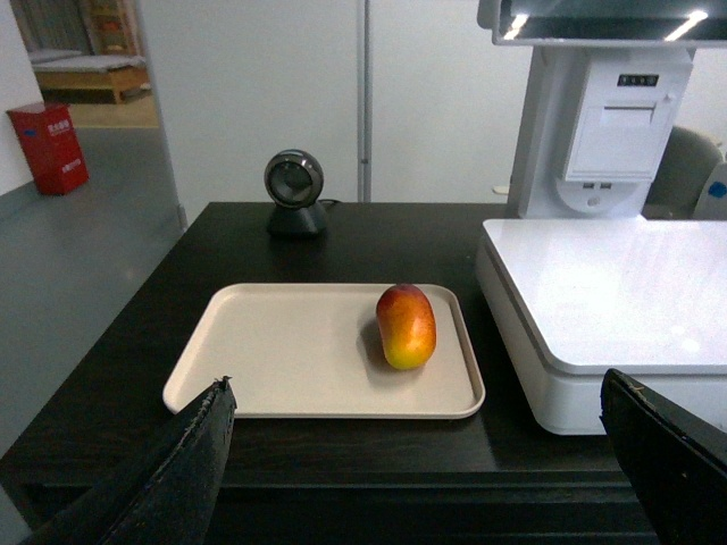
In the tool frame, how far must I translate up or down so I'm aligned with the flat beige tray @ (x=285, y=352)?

Down: 24.8 cm.

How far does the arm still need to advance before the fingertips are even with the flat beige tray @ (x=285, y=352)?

31.2 cm.

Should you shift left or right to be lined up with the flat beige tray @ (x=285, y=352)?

Left.

